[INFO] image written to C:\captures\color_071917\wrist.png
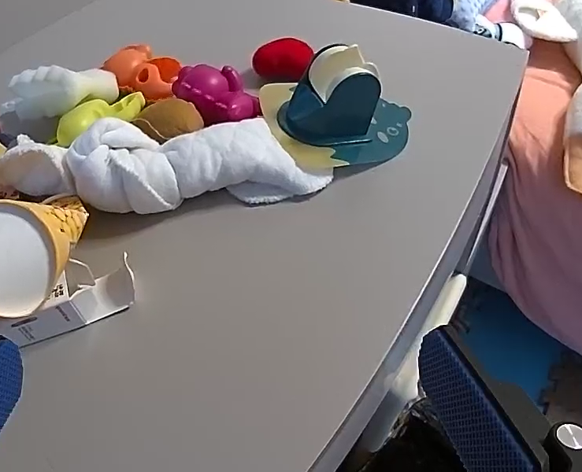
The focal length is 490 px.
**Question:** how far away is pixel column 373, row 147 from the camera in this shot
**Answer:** 0.293 m.

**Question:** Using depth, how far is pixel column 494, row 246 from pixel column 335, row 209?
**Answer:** Somewhere around 0.713 m.

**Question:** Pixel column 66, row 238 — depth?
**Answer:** It's about 0.200 m away.

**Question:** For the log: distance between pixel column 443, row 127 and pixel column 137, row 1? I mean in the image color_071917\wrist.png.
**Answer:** Around 0.398 m.

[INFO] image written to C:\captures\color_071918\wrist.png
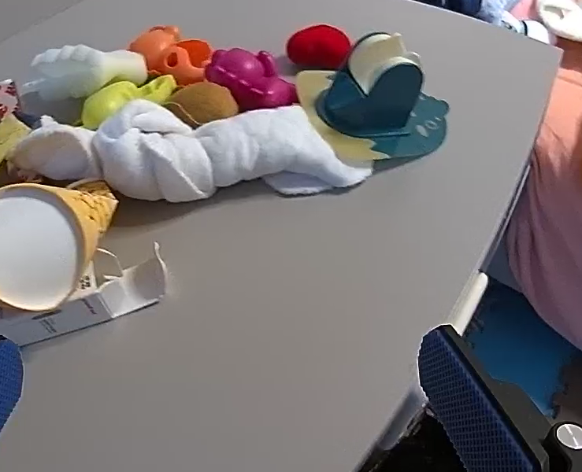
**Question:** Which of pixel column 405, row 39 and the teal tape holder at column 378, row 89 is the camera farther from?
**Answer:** The farther one is pixel column 405, row 39.

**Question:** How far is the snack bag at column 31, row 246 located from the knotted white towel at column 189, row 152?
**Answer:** Straight line: 0.096 m.

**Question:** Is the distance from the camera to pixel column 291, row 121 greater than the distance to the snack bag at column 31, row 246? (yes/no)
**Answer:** Yes

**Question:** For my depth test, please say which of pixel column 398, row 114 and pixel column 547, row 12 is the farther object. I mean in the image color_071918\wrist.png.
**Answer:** That's pixel column 547, row 12.

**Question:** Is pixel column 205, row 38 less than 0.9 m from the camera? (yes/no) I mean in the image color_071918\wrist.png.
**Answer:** Yes

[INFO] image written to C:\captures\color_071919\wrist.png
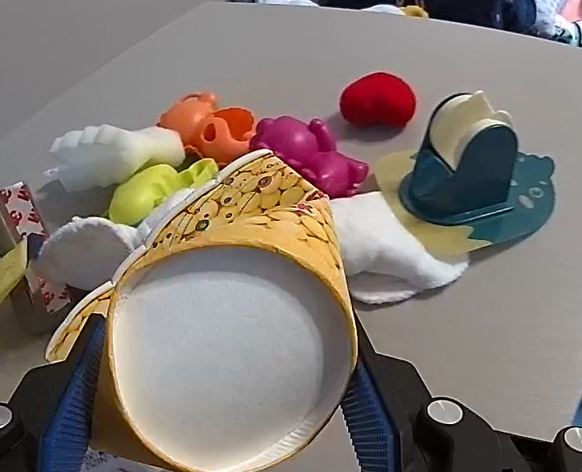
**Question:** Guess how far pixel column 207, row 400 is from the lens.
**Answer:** Somewhere near 0.092 m.

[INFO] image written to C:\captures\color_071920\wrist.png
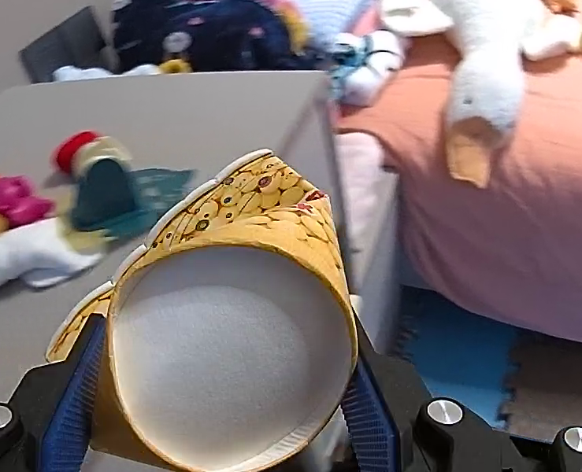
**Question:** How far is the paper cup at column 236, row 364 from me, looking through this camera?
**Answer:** I'd say 0.093 m.

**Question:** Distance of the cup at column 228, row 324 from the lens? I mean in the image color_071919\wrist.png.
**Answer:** Its depth is about 0.094 m.

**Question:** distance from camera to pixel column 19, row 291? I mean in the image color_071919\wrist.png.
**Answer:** About 0.227 m from the camera.

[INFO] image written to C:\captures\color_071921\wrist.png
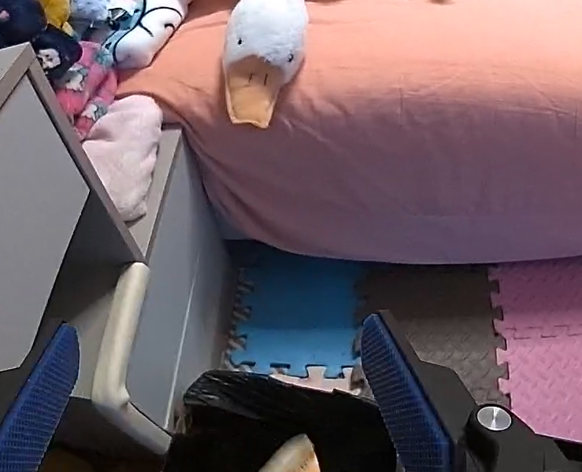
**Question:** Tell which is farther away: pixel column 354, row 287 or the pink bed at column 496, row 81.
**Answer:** My answer is pixel column 354, row 287.

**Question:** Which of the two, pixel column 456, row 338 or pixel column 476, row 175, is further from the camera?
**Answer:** I think pixel column 456, row 338.

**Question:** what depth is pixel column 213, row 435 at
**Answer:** The camera is 0.734 m from pixel column 213, row 435.

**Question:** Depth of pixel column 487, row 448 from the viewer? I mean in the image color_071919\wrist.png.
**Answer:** Looks like 0.070 m.

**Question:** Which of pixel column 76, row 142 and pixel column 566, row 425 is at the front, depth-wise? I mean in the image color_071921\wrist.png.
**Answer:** Pixel column 76, row 142 is closer.

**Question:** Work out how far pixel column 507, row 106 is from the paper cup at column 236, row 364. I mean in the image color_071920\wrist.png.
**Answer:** Around 0.743 m, point to point.

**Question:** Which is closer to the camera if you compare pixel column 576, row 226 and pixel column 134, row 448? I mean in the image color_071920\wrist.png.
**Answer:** That would be pixel column 134, row 448.

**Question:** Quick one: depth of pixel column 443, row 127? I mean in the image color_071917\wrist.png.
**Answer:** Looks like 0.312 m.

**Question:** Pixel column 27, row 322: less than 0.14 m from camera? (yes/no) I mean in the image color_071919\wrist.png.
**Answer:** No

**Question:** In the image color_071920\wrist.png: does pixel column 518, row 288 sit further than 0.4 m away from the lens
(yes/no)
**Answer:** Yes

